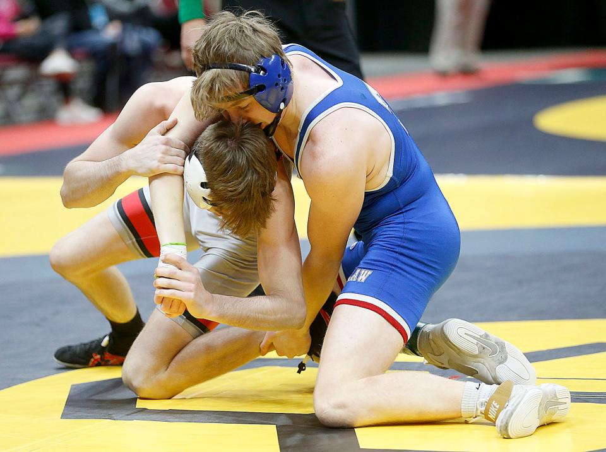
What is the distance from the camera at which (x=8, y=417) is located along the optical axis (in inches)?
224

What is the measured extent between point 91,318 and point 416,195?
254 centimetres

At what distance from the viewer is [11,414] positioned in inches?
226

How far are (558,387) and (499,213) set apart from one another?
5.85m

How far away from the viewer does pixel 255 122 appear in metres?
5.42

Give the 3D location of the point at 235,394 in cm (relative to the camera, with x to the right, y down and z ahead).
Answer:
(-22, 54, 613)

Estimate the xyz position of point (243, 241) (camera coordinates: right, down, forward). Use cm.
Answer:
(-20, 5, 634)

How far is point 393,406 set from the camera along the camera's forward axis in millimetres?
5219

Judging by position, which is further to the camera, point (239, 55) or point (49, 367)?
point (49, 367)

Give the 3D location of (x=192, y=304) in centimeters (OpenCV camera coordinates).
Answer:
(-30, 22, 525)

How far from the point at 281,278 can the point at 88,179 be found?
0.86 m

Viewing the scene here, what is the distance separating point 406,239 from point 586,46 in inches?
1114

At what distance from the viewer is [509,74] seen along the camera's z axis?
25984 millimetres

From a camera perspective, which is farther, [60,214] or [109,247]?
[60,214]

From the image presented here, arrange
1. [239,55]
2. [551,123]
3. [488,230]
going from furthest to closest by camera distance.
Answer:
[551,123] → [488,230] → [239,55]

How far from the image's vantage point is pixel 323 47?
26.0 feet

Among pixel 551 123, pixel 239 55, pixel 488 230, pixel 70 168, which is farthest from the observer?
pixel 551 123

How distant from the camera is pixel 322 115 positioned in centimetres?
542

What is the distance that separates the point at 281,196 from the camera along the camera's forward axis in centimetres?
563

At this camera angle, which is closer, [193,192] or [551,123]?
[193,192]

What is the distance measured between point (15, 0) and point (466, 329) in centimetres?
1492

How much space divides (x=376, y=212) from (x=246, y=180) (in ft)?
2.26

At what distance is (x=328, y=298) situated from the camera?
20.7 feet
